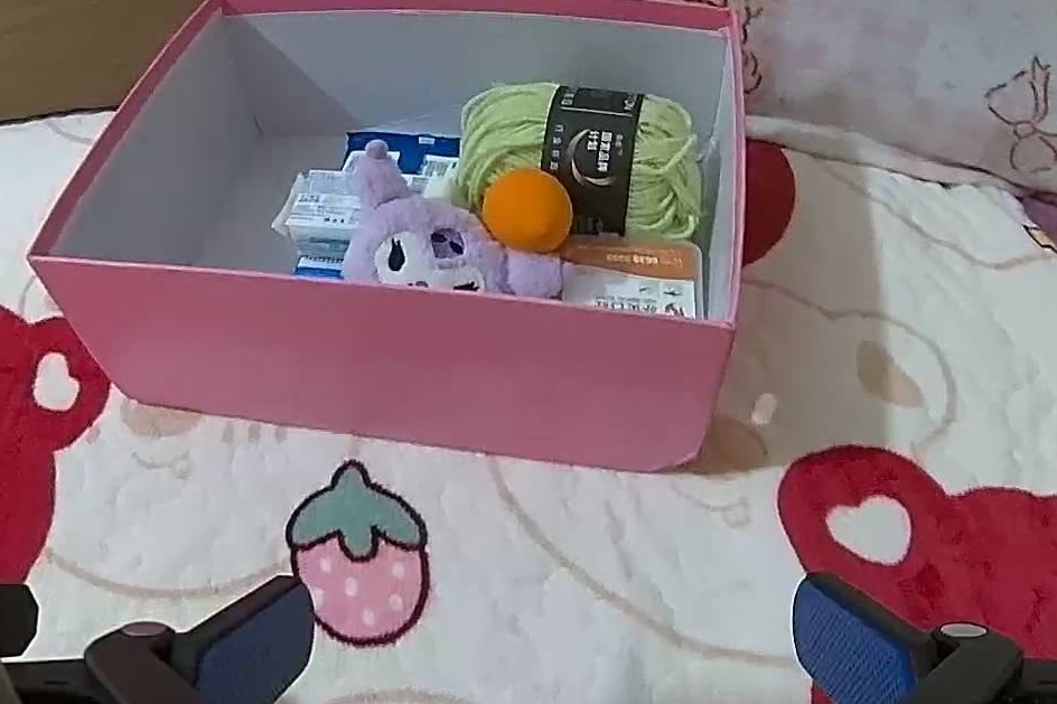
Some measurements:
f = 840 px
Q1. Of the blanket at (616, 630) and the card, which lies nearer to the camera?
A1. blanket

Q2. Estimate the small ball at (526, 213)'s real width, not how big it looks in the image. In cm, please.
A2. 4.1

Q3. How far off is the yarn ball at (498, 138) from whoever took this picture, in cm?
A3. 37.9

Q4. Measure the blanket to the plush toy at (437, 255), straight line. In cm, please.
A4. 16.8

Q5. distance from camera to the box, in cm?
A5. 30.6

